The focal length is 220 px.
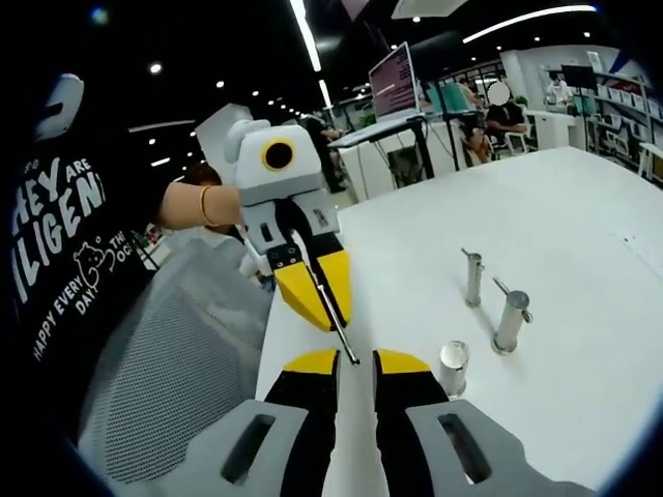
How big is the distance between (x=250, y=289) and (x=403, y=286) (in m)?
0.245

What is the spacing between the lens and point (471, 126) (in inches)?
73.17

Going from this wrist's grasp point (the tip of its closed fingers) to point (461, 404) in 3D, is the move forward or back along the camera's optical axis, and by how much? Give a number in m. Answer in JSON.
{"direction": "back", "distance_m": 0.073}

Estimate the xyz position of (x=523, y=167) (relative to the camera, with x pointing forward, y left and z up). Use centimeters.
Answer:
(43.0, -50.1, 24.1)

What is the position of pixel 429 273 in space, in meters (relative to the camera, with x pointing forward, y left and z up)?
(0.267, -0.107, -0.027)

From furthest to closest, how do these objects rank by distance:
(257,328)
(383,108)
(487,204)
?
(383,108) → (487,204) → (257,328)

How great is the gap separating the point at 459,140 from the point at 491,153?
35.9cm

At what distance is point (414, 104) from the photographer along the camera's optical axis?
1.609 feet

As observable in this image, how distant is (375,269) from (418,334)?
131 millimetres

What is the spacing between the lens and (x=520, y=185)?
0.358 metres

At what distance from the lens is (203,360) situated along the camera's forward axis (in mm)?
200

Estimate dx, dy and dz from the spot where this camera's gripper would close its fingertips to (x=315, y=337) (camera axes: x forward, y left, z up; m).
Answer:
(0.121, 0.040, -0.039)

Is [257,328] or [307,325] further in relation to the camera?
[257,328]

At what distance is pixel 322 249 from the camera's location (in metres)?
0.149

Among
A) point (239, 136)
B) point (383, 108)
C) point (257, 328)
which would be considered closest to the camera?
point (239, 136)

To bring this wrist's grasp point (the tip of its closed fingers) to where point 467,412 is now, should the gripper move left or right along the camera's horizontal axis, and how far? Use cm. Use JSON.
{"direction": "right", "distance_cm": 3.5}

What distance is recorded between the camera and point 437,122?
1580mm

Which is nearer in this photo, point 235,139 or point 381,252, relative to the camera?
point 235,139

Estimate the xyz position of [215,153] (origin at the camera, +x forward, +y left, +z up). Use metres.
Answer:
(3.240, 2.409, 1.831)

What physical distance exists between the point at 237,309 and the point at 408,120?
58.7 cm

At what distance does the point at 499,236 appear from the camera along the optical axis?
268mm

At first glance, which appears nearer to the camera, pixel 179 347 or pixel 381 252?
pixel 179 347

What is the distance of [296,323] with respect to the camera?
276 millimetres

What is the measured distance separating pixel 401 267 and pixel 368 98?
5378 millimetres

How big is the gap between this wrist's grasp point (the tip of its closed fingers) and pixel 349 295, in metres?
0.037

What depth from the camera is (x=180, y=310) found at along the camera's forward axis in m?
0.212

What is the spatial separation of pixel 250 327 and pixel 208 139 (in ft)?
14.183
